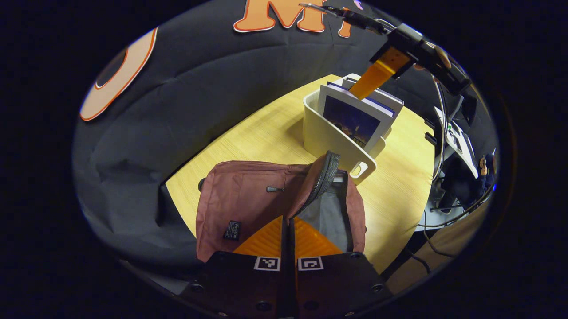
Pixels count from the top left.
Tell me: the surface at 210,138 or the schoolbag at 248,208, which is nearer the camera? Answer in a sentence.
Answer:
The schoolbag at 248,208 is nearer.
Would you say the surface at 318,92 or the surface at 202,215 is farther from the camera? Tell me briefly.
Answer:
The surface at 318,92.
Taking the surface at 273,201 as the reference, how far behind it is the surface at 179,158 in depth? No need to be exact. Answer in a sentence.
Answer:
The gap is 8 cm.
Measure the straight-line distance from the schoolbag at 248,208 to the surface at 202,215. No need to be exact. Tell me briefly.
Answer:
Straight line: 11 cm.
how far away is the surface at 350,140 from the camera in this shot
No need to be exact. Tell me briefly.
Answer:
Roughly 28 cm.
